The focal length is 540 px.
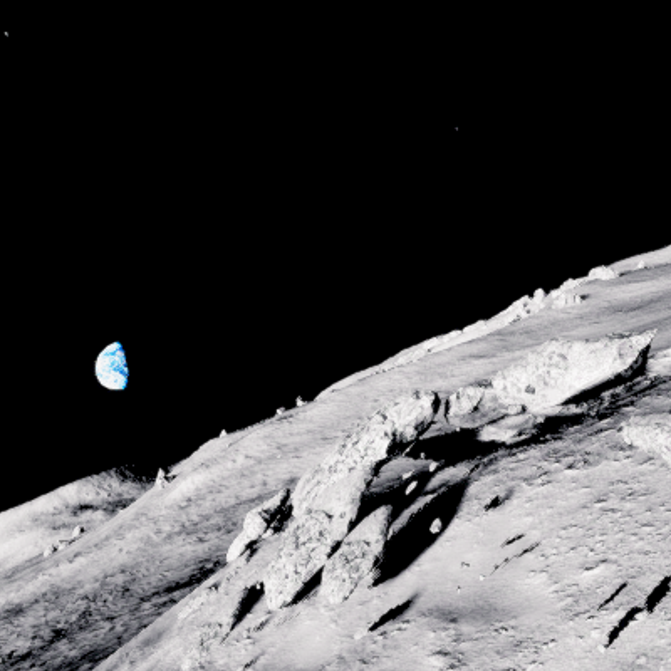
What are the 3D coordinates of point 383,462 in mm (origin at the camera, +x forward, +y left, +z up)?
(6365, -570, -1569)

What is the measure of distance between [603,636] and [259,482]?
59.3 metres

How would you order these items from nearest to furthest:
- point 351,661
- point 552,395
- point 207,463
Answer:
1. point 351,661
2. point 552,395
3. point 207,463

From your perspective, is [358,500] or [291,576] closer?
[291,576]

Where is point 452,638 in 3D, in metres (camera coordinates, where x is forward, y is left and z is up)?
(3.36, -0.75, -1.99)

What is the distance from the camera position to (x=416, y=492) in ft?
21.9

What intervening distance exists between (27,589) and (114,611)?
152 feet

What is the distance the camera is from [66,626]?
30.4m

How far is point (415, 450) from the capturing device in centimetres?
865

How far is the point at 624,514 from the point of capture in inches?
145

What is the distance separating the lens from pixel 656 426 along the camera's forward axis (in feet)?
11.5

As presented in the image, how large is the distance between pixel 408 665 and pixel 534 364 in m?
3.57

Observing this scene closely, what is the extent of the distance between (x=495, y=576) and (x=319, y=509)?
261 cm

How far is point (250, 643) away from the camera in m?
4.98

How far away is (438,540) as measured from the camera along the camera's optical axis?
16.2 ft

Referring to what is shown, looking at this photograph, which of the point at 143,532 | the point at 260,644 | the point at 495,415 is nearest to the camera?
the point at 260,644

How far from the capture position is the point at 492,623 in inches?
129

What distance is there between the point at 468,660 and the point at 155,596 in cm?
2796

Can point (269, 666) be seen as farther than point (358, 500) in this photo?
No

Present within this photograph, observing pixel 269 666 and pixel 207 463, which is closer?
pixel 269 666

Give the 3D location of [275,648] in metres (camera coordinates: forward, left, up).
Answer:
(4.58, 0.53, -2.81)

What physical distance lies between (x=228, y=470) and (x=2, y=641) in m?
37.5

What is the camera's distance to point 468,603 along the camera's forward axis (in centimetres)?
365
